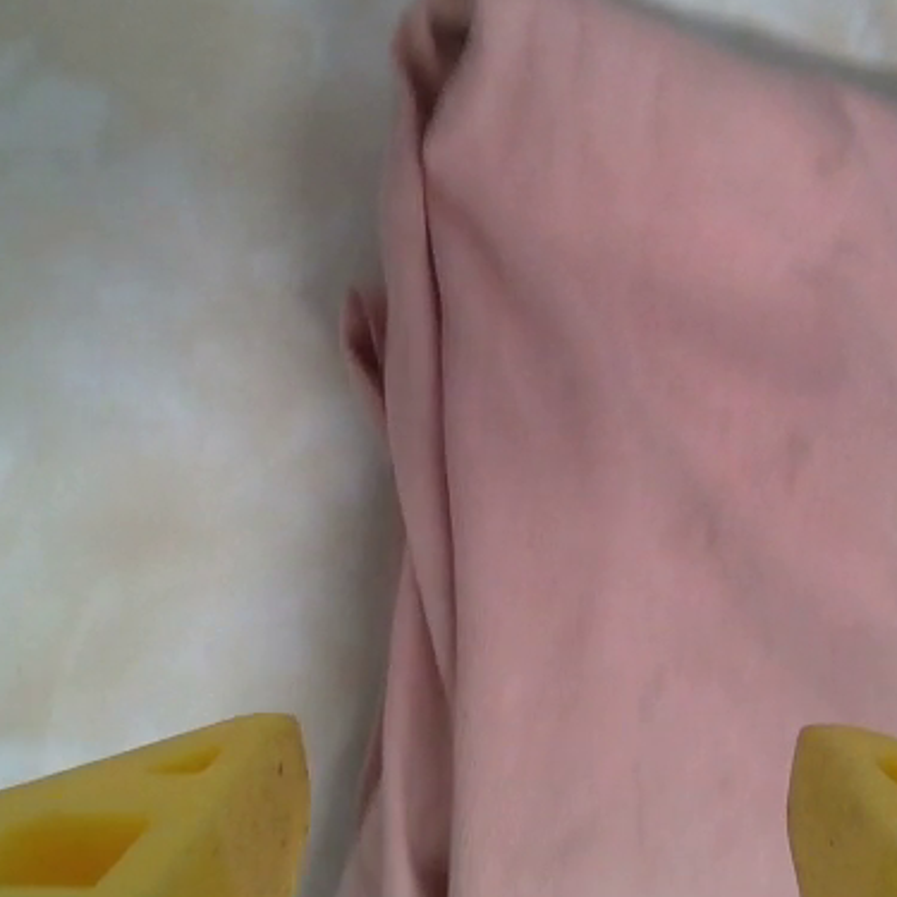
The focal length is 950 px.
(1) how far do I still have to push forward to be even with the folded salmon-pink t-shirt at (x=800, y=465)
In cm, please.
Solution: Estimated 14.8 centimeters.
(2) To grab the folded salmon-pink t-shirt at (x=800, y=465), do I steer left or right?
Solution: It's right for the folded salmon-pink t-shirt at (x=800, y=465).
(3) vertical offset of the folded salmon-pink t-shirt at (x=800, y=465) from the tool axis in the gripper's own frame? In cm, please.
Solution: Move the gripper 4.6 centimeters down.
